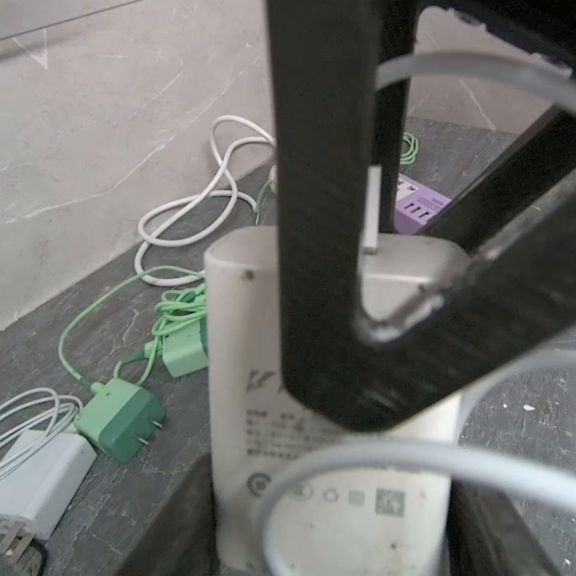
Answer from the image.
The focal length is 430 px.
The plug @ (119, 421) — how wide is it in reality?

2.1 inches

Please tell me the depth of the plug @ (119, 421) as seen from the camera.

11.5 inches

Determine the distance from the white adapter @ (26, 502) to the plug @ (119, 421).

2.4 inches

